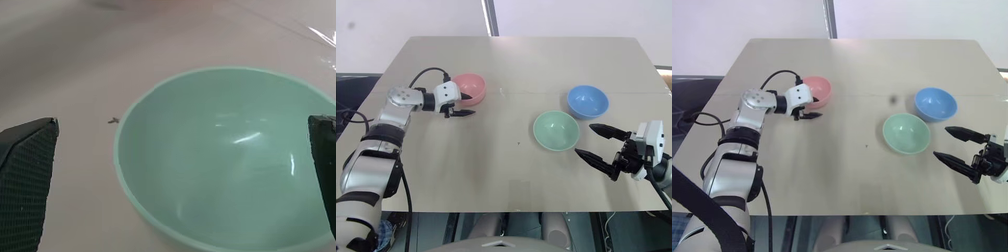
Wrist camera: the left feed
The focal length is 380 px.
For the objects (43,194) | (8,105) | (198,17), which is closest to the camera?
(43,194)

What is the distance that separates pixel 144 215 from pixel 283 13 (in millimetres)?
312

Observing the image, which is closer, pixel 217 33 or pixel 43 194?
pixel 43 194

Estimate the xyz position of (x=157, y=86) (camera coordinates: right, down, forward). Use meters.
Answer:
(-0.007, -0.024, 0.232)

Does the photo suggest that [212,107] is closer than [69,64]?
Yes

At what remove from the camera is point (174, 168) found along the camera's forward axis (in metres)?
0.239

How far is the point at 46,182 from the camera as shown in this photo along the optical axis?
0.305 feet

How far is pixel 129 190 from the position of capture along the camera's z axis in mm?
173

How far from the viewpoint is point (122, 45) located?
36.4 cm

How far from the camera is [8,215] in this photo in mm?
70

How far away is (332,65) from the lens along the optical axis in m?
0.332

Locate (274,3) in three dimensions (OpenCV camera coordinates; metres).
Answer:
(0.118, -0.136, 0.414)

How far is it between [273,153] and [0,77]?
245mm

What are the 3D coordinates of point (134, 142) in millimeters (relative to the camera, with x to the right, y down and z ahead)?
(-19, 9, 214)

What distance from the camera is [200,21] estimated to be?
392mm

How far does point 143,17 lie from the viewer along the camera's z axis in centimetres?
40.2

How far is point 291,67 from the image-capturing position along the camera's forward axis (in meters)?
0.331

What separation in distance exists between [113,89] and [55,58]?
78 millimetres

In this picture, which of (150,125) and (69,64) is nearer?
(150,125)

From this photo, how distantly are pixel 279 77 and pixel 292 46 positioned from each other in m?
0.136

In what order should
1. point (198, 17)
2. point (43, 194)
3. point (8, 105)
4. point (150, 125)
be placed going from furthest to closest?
point (198, 17) → point (8, 105) → point (150, 125) → point (43, 194)

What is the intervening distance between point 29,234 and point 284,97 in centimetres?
19.5
